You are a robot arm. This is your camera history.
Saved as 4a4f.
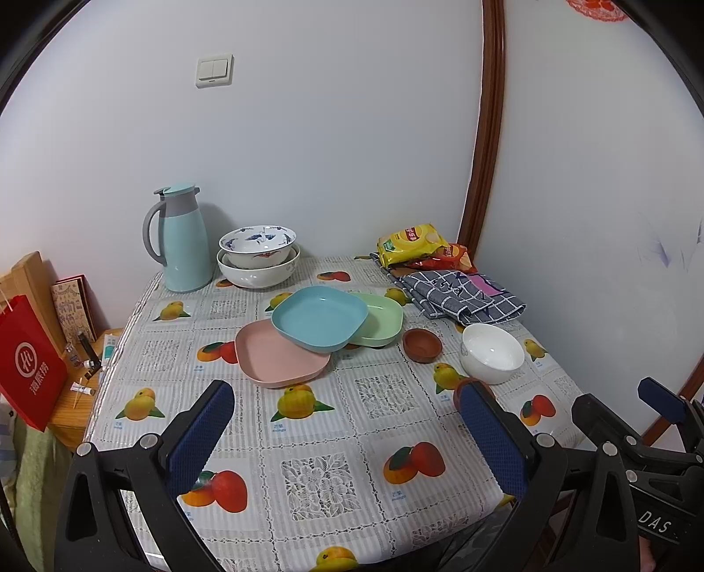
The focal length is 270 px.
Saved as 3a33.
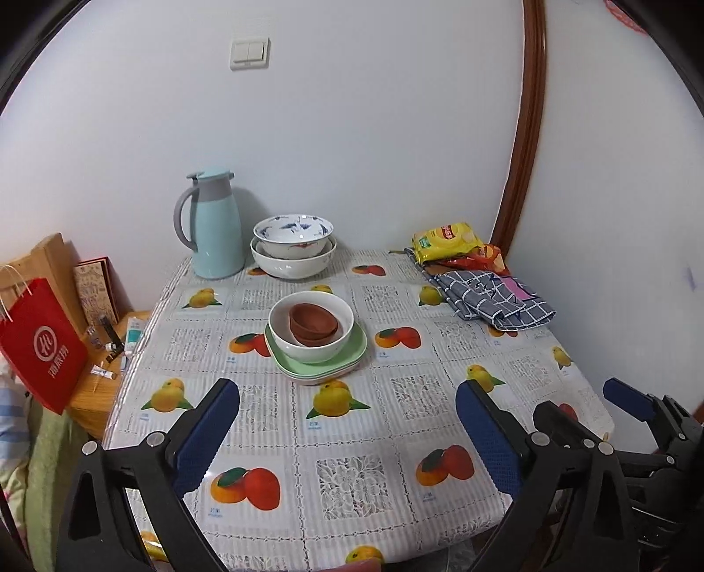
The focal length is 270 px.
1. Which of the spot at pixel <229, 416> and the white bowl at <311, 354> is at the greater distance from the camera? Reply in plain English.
The white bowl at <311, 354> sits farther back.
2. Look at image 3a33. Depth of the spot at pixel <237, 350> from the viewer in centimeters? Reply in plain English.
Its depth is about 40.9 centimetres.
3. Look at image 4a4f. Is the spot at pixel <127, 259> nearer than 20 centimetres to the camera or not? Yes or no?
no
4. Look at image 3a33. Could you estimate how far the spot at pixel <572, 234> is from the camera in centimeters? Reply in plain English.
The camera is 53.2 centimetres from the spot at pixel <572, 234>.
